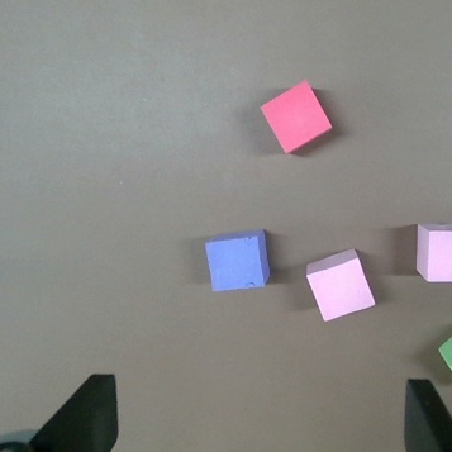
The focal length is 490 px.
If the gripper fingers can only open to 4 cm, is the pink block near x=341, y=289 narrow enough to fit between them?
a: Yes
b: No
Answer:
b
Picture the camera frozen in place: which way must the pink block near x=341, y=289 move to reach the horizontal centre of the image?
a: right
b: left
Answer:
b
